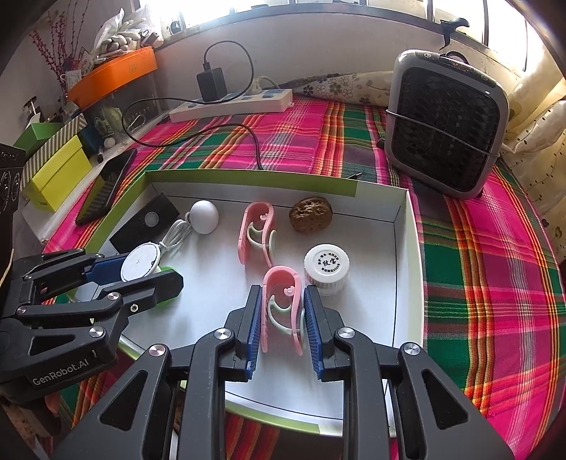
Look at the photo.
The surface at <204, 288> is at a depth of 13.9 cm.
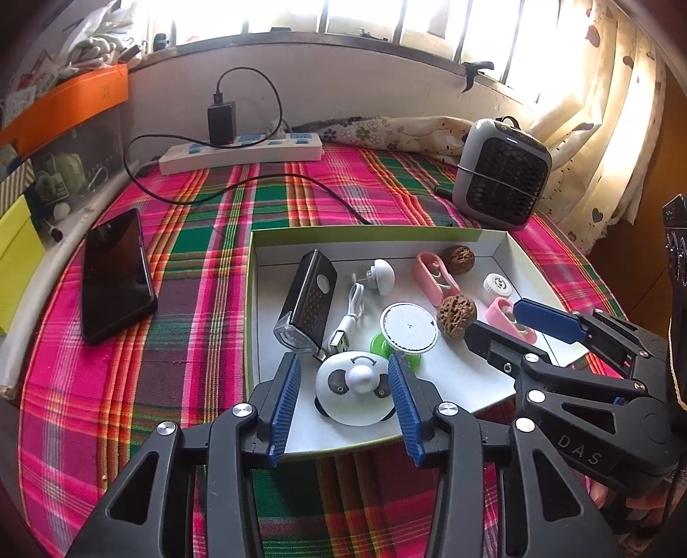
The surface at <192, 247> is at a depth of 20.8 cm.
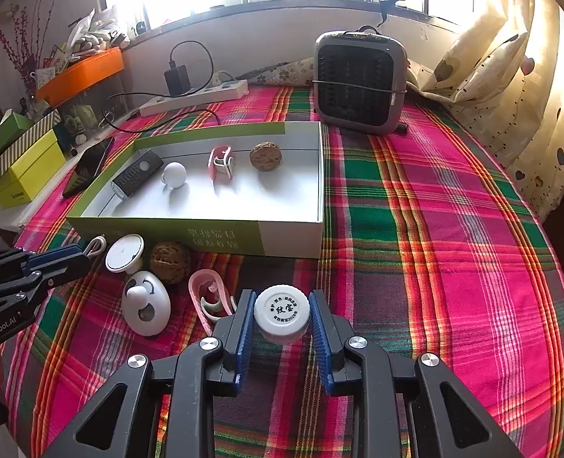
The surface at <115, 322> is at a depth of 13.6 cm.
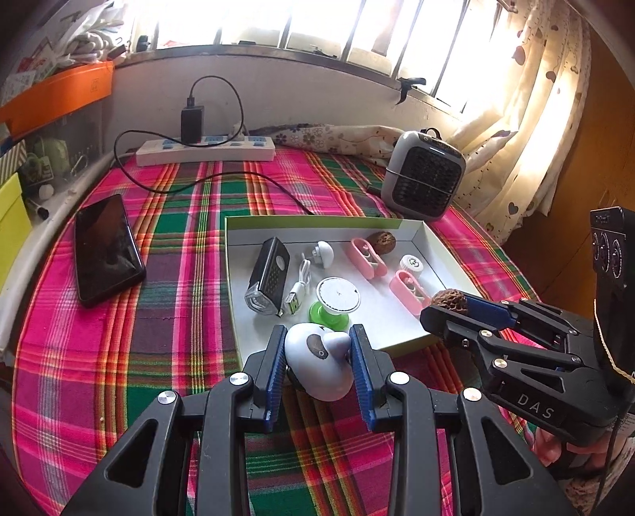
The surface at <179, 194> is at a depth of 27.5 cm.
